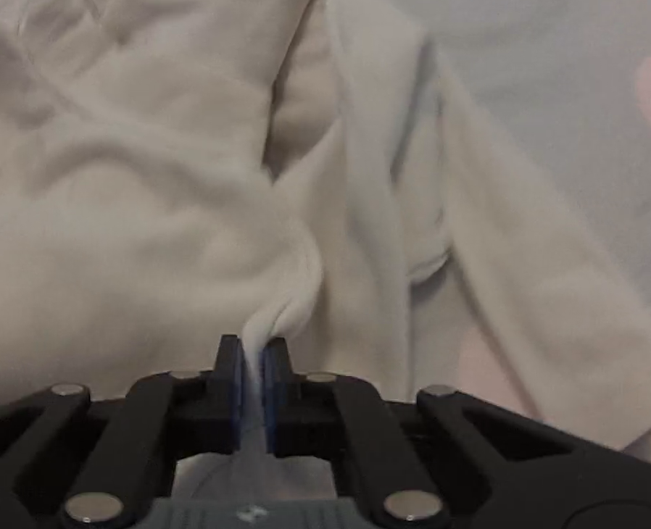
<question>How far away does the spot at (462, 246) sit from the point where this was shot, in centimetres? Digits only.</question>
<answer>20.0</answer>
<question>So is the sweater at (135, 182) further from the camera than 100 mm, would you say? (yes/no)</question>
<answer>yes</answer>
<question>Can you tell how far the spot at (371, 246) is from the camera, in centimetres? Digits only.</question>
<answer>17.1</answer>
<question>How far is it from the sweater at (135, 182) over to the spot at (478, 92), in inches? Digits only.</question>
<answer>6.1</answer>
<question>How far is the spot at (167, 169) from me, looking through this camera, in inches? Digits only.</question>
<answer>7.6</answer>
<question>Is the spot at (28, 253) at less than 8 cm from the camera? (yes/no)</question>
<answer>no</answer>
